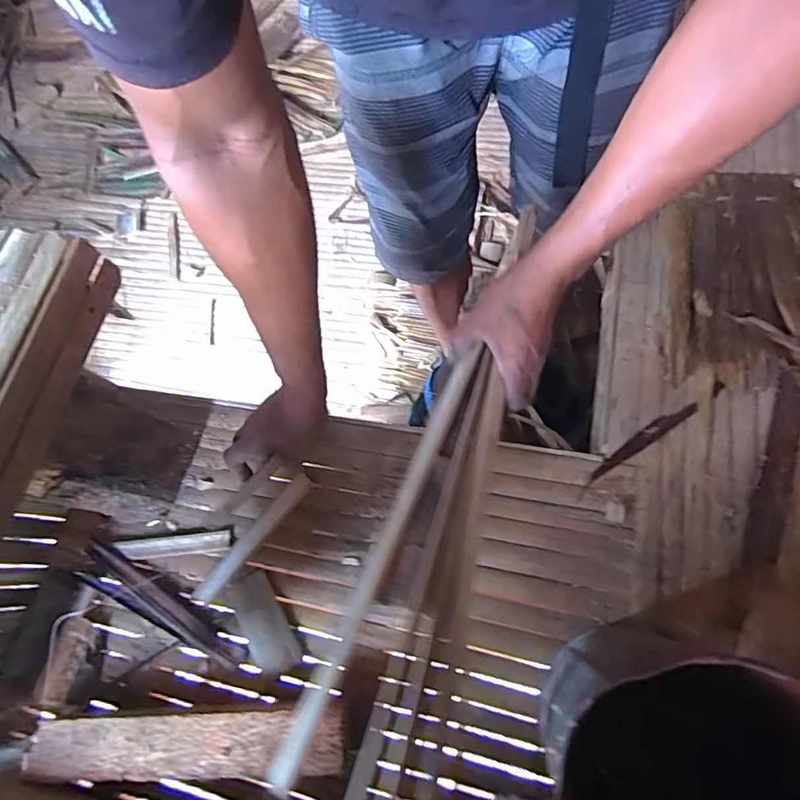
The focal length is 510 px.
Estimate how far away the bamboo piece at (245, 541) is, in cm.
56.8
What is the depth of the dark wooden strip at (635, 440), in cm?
54.0
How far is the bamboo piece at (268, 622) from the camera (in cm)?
53.1
